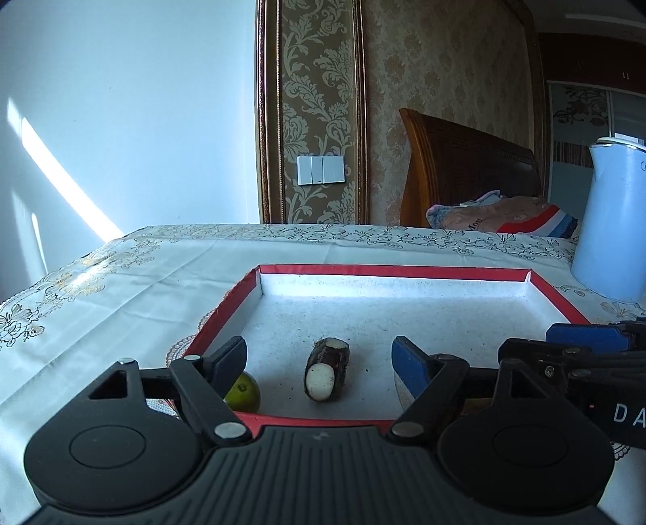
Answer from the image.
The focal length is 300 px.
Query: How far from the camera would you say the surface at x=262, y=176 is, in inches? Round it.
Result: 33 inches.
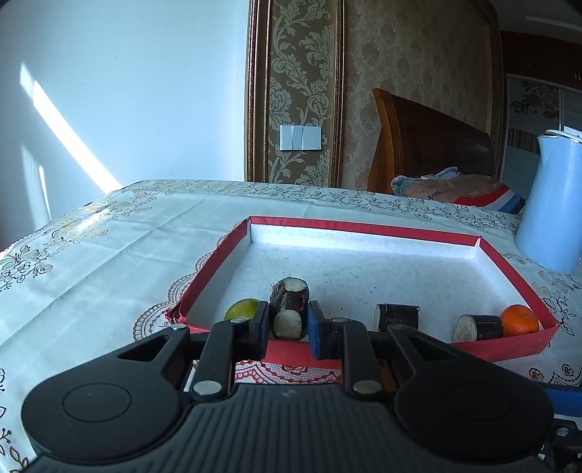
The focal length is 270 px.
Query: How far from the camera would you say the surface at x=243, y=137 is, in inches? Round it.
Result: 32 inches.
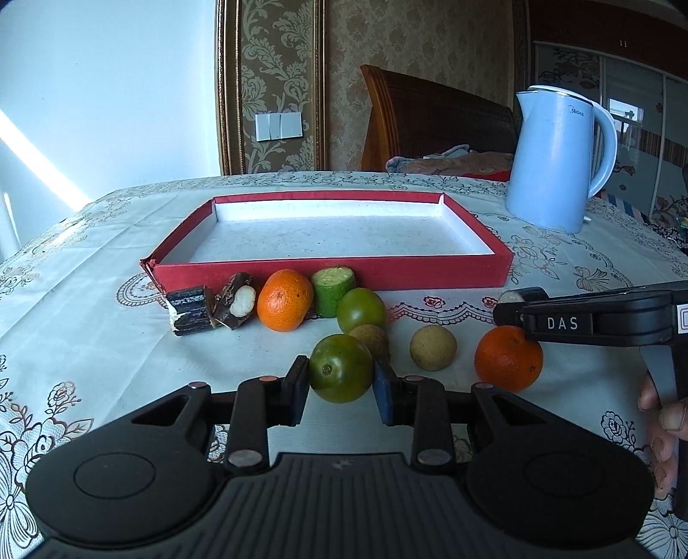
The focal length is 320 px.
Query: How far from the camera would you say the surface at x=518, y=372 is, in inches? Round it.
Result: 6 inches.
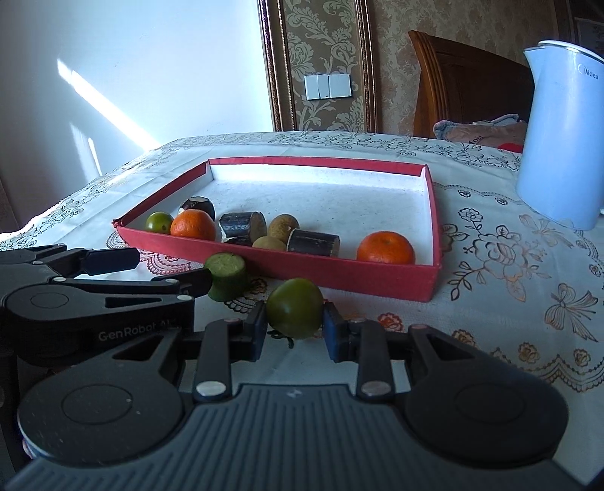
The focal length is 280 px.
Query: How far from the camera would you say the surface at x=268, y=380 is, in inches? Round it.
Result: 6 inches.
